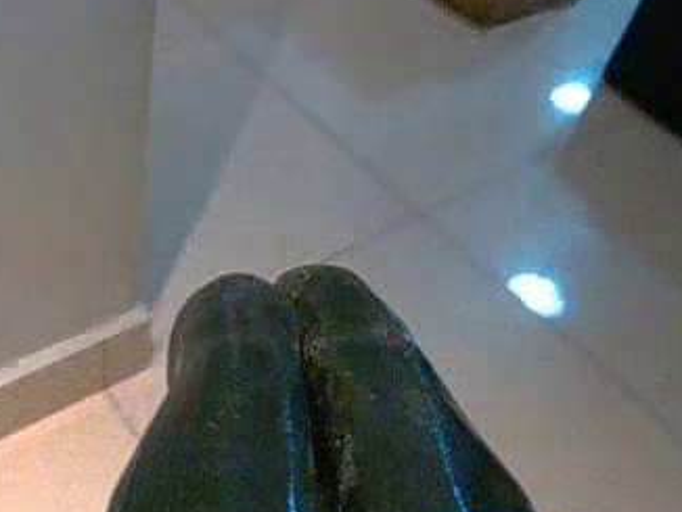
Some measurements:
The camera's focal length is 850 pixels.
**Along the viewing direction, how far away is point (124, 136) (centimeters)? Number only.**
69.4

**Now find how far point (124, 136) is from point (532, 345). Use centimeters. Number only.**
59.6

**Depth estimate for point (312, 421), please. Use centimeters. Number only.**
7.2

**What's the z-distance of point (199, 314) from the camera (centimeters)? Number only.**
8.6

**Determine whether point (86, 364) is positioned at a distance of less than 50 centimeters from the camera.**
No

